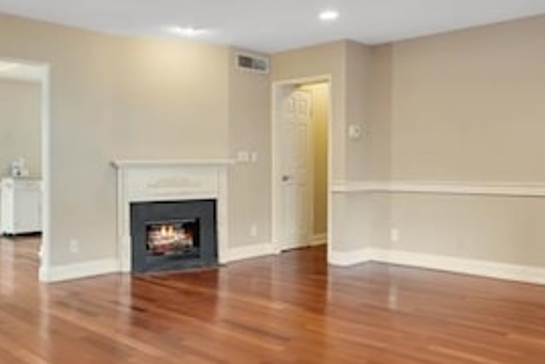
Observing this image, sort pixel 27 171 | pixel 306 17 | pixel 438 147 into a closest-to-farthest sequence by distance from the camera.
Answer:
pixel 306 17, pixel 438 147, pixel 27 171

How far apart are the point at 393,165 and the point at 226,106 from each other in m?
2.07

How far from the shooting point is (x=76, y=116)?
5.30 meters

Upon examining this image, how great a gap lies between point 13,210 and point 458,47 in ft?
21.6

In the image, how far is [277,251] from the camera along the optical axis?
703 centimetres

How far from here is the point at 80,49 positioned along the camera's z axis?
5312 millimetres

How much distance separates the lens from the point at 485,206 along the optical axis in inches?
229

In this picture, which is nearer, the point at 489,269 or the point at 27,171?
the point at 489,269

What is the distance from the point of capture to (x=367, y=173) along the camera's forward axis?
6530 millimetres

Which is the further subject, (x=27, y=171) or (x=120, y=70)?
(x=27, y=171)

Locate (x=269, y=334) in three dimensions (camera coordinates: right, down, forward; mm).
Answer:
(-40, 1018, 3709)

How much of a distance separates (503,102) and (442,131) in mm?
678

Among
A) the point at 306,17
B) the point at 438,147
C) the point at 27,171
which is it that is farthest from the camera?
the point at 27,171

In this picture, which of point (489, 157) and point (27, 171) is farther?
point (27, 171)

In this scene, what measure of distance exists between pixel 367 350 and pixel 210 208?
10.5ft

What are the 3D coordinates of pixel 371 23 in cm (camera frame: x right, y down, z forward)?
(95, -159, 550)

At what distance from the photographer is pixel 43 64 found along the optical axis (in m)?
5.03

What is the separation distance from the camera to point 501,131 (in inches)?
226

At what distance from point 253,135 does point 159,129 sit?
129 centimetres

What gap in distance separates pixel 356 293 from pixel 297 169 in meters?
2.77

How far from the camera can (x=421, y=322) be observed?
13.4ft

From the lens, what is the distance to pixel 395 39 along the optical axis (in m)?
6.29

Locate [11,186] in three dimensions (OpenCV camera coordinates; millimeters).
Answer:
(-4018, 59, 8020)
